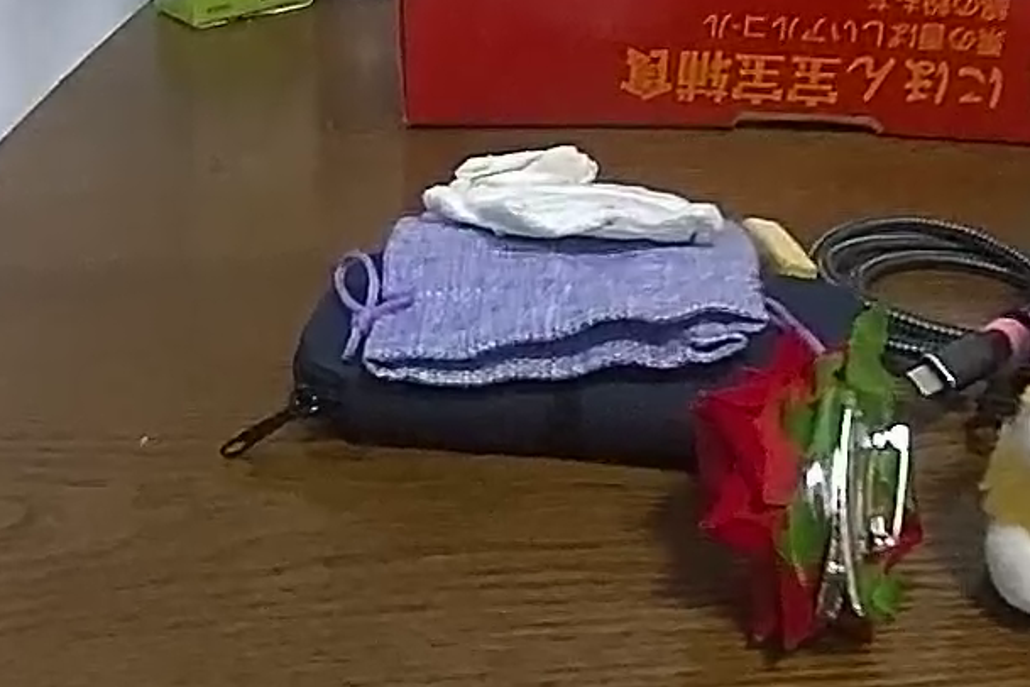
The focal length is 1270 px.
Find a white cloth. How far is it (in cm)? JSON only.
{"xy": [562, 207], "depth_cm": 31.9}
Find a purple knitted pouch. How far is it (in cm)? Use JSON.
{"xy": [545, 318], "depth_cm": 28.4}
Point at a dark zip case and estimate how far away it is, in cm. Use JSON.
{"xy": [476, 396], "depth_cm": 28.9}
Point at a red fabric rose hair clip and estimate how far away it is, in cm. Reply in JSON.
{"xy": [812, 491], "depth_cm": 24.0}
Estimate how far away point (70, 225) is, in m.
0.412
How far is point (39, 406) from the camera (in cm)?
31.5
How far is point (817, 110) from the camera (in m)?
0.493
